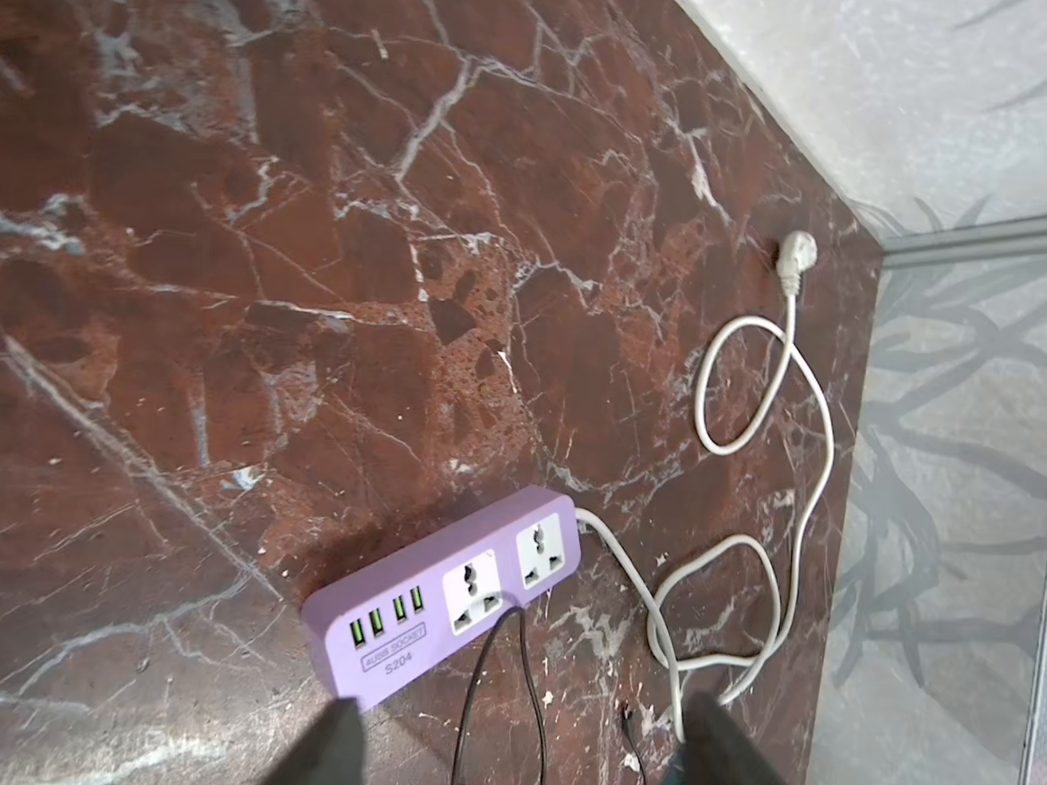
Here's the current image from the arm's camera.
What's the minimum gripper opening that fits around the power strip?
Around 5.8 cm
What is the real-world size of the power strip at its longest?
Around 16.0 cm
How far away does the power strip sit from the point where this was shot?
Around 26.6 cm
